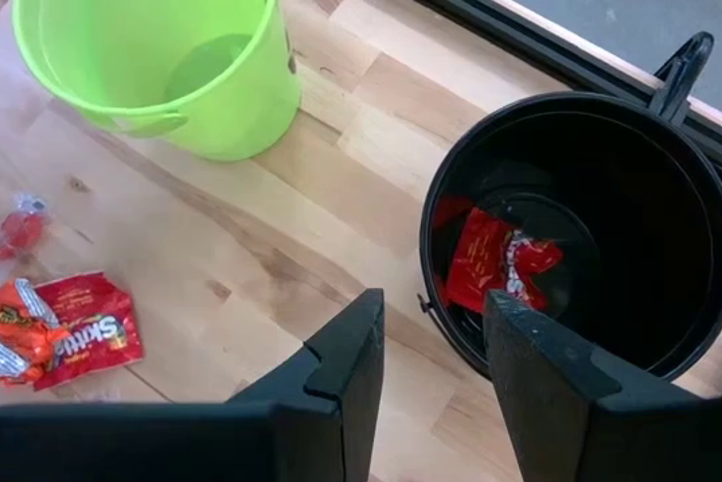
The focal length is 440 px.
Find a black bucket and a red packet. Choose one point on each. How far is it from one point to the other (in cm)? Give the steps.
Black bucket: at (577, 163), depth ~ 26.8 cm
Red packet: at (93, 308), depth ~ 31.4 cm
Offset across the image ~ 34.6 cm
Depth offset = 31.4 - 26.8 = 4.6 cm
Distance = sqrt(offset across the image**2 + depth offset**2) = sqrt(34.6**2 + 4.6**2) = 34.9 cm
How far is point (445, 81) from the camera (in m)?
0.343
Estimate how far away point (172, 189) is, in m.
0.337
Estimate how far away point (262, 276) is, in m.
0.321
